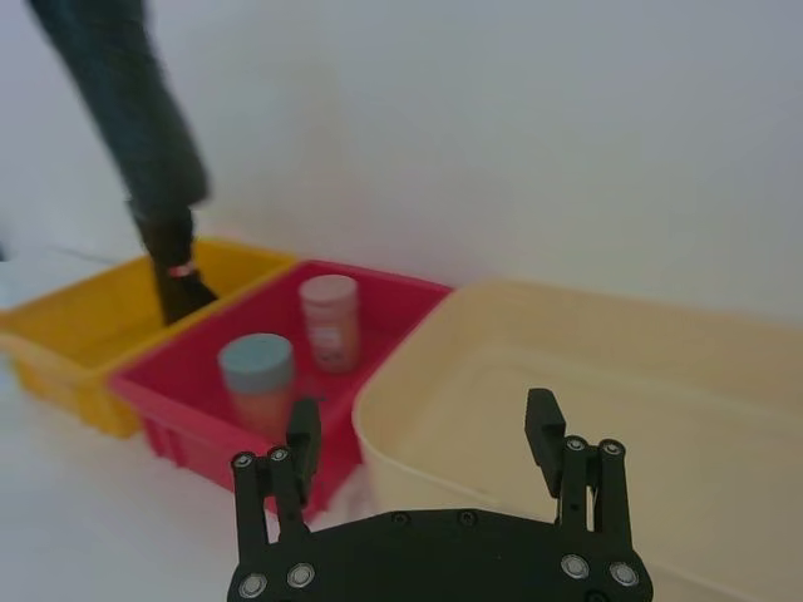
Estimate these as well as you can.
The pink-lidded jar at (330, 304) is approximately 1.8in in width.
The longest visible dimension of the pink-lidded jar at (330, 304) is 3.5in.
